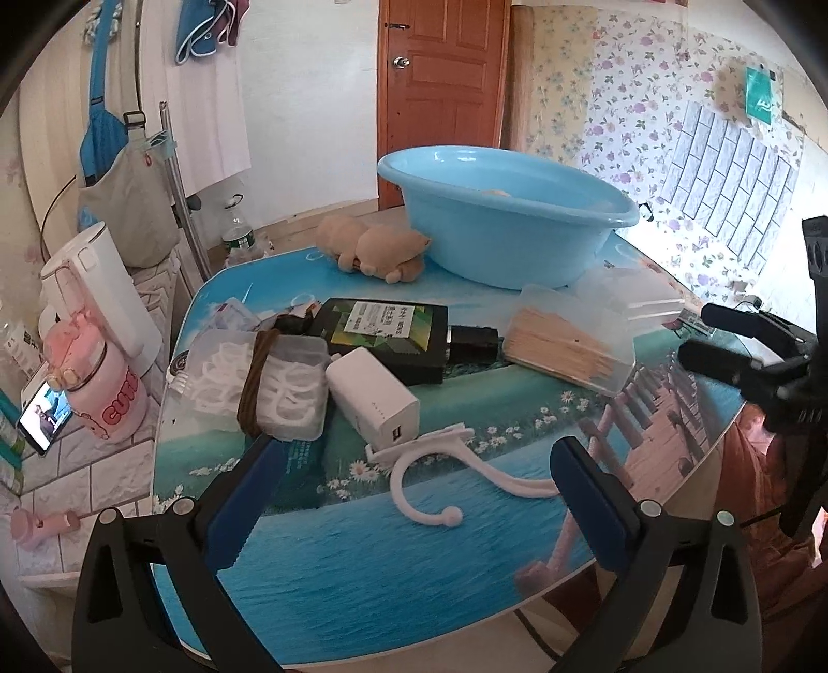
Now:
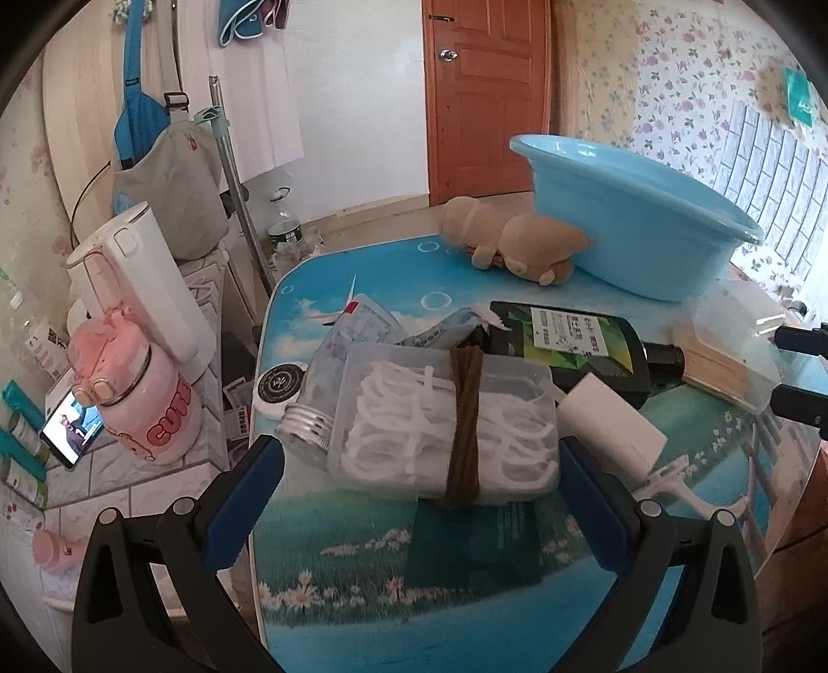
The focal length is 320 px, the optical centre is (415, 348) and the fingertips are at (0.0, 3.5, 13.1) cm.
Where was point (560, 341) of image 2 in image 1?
[368, 327]
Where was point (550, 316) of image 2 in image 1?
[370, 307]
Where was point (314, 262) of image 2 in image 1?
[226, 272]
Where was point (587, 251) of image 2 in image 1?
[437, 251]
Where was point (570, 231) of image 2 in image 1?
[409, 236]
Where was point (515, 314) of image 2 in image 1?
[339, 307]
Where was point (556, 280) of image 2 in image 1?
[403, 278]
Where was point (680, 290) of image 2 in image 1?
[534, 280]
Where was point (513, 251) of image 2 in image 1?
[364, 257]
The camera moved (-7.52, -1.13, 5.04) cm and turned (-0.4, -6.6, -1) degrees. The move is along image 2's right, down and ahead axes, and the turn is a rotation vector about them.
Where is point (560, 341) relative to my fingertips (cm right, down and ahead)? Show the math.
In image 1: (368, 327)
Lens distortion: too large to triangulate
Estimated depth ≈ 14.1 cm
Right of the camera ≈ 6.9 cm
Down from the camera ≈ -0.3 cm
From the fingertips = (right, down, depth) − fingertips = (6.9, -0.3, 14.1) − (0.0, 3.5, 13.1) = (6.9, -3.8, 1.0) cm
Would the fingertips close on that exact spot? no
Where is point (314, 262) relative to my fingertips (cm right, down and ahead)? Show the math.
In image 1: (226, 272)
Lens distortion: too large to triangulate
Estimated depth ≈ 25.6 cm
Right of the camera ≈ -8.6 cm
Down from the camera ≈ -7.3 cm
From the fingertips = (right, down, depth) − fingertips = (-8.6, -7.3, 25.6) − (0.0, 3.5, 13.1) = (-8.6, -10.8, 12.5) cm
Would the fingertips close on that exact spot? no
